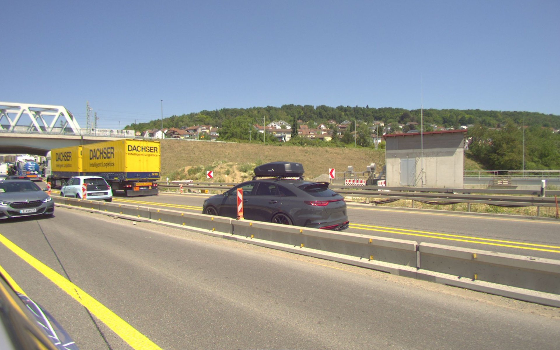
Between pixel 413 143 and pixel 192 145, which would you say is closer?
pixel 413 143

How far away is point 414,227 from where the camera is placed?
26.2 ft

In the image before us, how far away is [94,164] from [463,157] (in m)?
28.6

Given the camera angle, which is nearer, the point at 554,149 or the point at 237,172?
the point at 237,172

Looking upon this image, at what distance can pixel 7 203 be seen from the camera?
1053 cm

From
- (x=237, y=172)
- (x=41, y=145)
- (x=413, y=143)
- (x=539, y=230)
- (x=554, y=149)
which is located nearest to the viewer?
(x=539, y=230)

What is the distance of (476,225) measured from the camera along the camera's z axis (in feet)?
27.0

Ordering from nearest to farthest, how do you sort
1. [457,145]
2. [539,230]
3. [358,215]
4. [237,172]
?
1. [358,215]
2. [539,230]
3. [457,145]
4. [237,172]

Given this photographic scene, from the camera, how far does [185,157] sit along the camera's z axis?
183ft

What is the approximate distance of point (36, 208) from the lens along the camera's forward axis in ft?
36.9

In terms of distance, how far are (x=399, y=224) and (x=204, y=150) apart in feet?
180

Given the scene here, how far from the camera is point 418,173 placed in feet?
78.6

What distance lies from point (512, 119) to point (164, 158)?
8810 centimetres

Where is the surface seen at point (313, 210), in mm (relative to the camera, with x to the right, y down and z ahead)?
(820, 763, 6220)

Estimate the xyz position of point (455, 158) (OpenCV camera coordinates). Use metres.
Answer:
(13.96, -1.19, 22.59)

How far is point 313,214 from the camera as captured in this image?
20.4ft

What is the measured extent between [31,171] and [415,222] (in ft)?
168

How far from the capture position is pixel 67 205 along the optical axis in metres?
13.9

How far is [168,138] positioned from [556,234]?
2572 inches

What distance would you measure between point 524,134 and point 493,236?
304ft

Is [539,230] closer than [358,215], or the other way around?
[358,215]

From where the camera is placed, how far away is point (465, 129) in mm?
21805

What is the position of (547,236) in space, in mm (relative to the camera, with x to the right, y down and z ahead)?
(6267, 1397, 6703)
